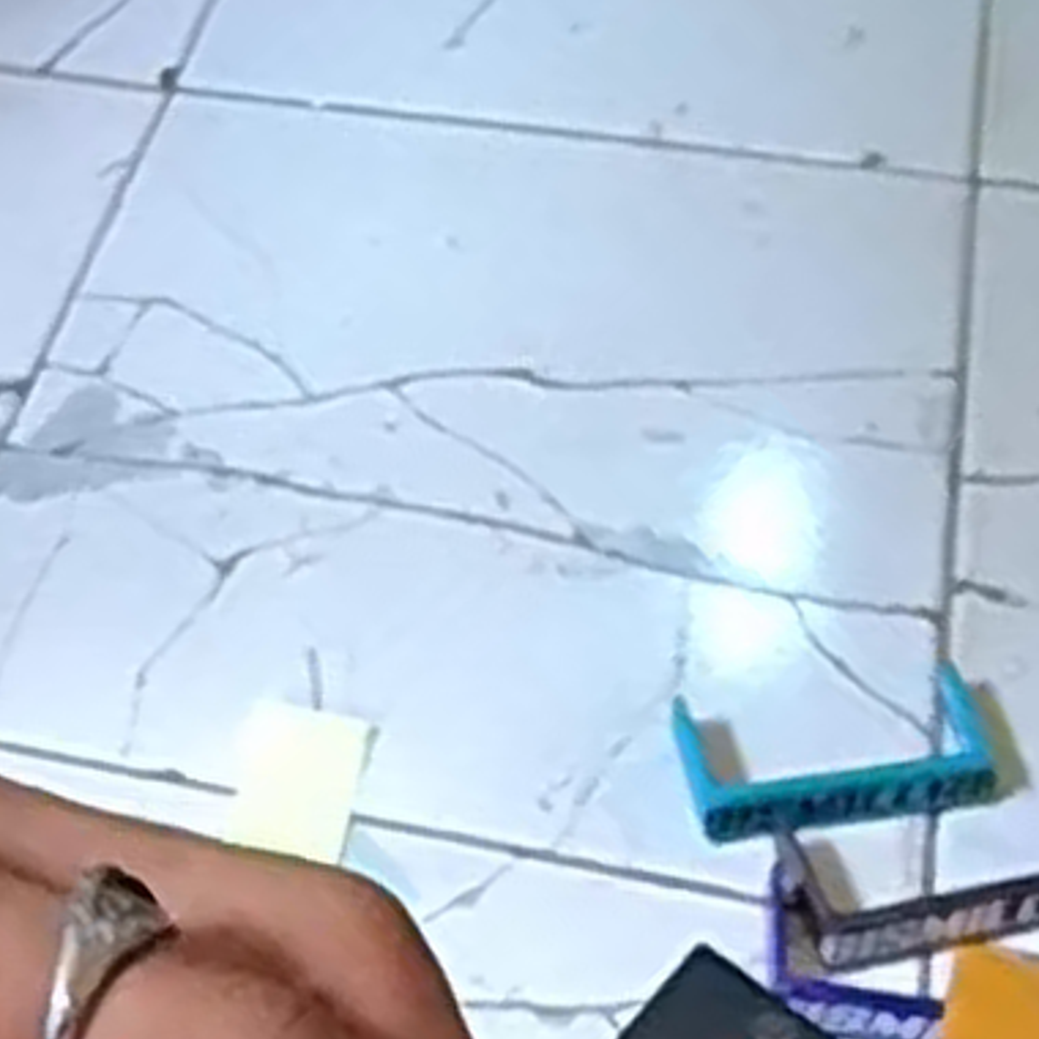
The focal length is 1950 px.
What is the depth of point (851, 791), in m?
0.713
